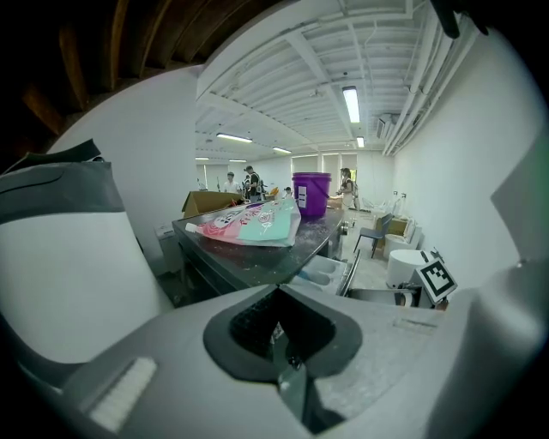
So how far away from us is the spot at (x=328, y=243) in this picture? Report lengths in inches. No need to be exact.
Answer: 12in.
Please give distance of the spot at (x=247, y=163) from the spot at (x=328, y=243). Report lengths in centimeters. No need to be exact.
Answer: 515cm.
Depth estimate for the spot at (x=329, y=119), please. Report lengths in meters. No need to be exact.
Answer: 2.59m.
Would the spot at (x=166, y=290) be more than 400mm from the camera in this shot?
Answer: Yes.
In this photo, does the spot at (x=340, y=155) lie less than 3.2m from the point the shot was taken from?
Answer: No.
